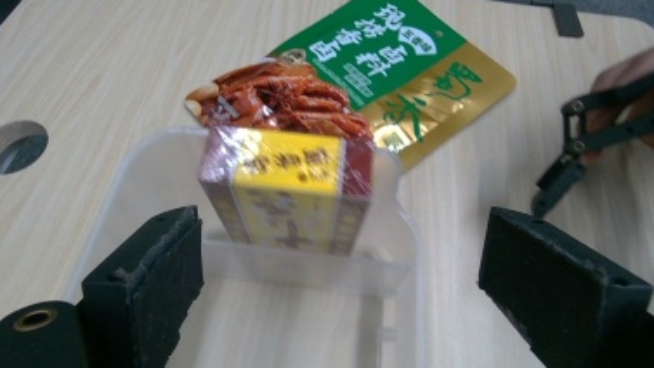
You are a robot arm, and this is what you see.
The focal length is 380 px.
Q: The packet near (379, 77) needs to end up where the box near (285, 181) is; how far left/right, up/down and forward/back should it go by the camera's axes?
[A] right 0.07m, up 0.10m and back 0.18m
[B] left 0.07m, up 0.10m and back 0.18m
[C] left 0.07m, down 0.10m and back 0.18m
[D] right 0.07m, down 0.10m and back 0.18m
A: [C]
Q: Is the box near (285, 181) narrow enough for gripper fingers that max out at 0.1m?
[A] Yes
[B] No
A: [A]
